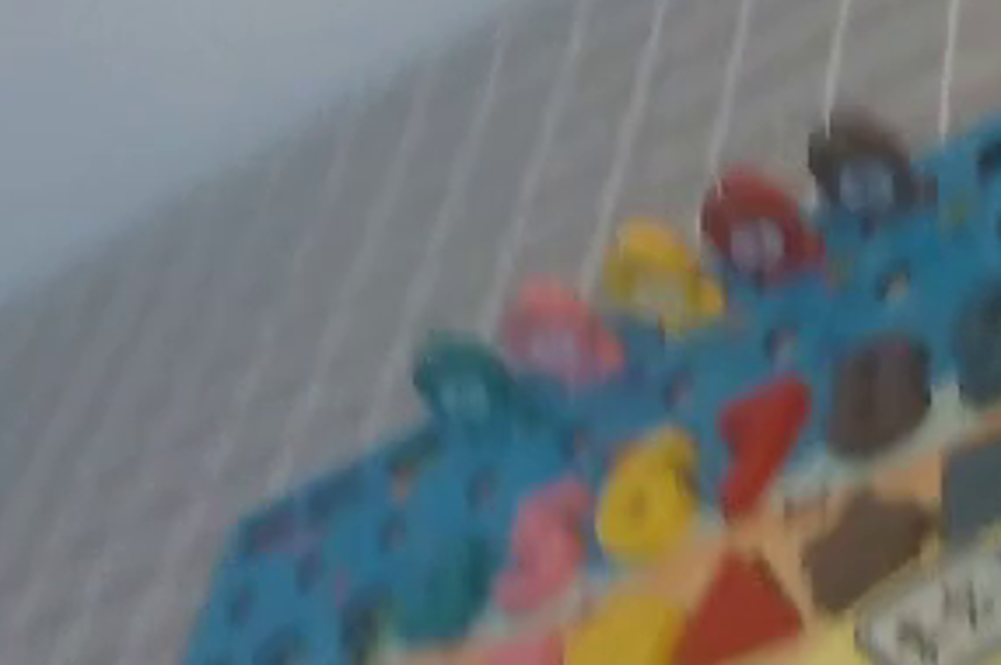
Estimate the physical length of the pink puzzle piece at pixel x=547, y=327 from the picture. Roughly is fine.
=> Somewhere around 4cm.
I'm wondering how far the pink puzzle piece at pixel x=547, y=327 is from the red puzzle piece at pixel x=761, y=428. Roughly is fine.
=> Approximately 10cm.
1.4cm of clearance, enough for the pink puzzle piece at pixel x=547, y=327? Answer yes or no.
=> No.
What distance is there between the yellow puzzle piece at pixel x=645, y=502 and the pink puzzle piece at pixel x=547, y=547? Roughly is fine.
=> About 4cm.
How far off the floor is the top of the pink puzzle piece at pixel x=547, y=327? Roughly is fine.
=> It reaches 3cm.
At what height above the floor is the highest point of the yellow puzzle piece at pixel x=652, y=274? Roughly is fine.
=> Its top is 3cm up.
